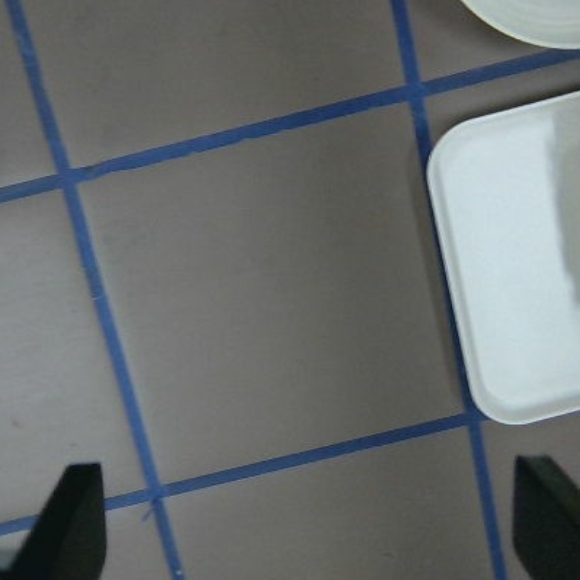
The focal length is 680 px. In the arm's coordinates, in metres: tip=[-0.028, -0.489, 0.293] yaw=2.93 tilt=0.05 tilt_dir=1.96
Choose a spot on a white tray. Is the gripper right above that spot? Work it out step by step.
White tray: at (544, 348)
Where the gripper would land: (261, 248)
Error right in the picture ~ 0.202 m
Error up in the picture ~ -0.078 m
Picture right, in the arm's axes = (cos(yaw), sin(yaw)) = (cos(2.93), sin(2.93)) = (-0.978, 0.210)
Picture up, in the arm's axes = (-sin(yaw), cos(yaw)) = (-0.210, -0.978)
Move = error right * picture right + error up * picture up = 0.202 * (-0.978, 0.210) + (-0.078) * (-0.210, -0.978) = (-0.181, 0.119) m
Target = tip + move = (-0.028, -0.489) + (-0.181, 0.119) = (-0.209, -0.370) m
Length of the move = sqrt((-0.181)**2 + 0.119**2) = 0.217 m
Lined up (within 0.02 m)? 0.217 >= 0.02, so no
